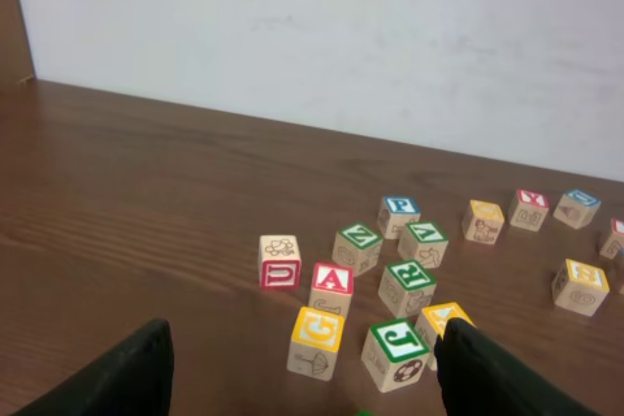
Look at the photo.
Query: Tap the cube at (x=423, y=243) on its right side, camera view. Does the cube at (x=423, y=243) end up closer or farther, relative to the wooden block at (x=579, y=285)?
Options: closer | farther
Result: farther
Query: Relative to the wooden block at (x=579, y=285), is a leftward gripper move in the camera view a move away from or toward it?
Options: away from | toward
Result: away from
